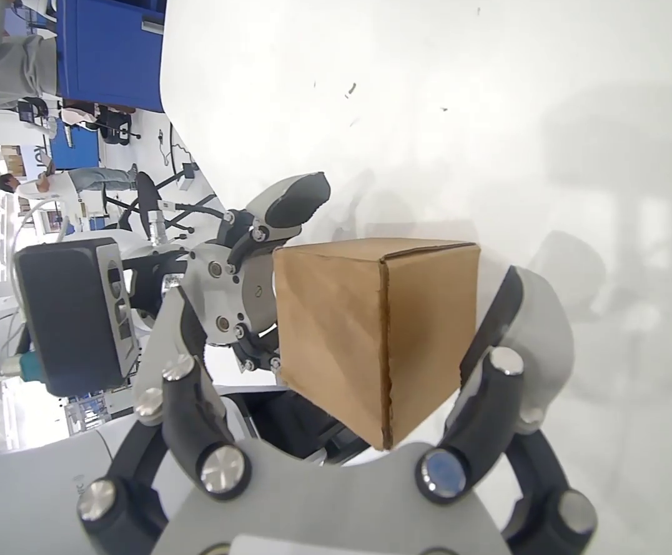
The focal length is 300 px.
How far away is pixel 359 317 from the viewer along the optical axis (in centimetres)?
12.3

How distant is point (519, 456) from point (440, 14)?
20.4 cm

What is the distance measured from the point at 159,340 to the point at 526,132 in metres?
0.176

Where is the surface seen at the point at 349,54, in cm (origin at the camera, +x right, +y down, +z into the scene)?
(1.2, -15.8, 20.0)

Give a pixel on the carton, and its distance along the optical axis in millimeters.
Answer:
(358, 328), 124 millimeters

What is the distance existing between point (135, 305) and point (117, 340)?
91 mm

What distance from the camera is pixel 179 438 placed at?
65 mm

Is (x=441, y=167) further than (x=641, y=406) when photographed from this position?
Yes

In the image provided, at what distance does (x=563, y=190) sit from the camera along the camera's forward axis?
0.426ft

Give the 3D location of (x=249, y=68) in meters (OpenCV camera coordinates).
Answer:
(-0.087, -0.218, 0.293)

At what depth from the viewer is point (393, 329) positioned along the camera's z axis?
0.117 metres

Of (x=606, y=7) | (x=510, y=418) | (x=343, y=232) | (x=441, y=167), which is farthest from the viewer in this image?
(x=343, y=232)

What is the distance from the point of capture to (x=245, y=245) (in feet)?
0.605

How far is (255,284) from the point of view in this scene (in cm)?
20.3

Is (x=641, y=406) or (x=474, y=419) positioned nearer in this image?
(x=474, y=419)

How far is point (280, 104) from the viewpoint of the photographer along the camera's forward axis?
0.870 feet

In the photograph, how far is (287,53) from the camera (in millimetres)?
247

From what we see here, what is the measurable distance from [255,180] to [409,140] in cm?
18.9
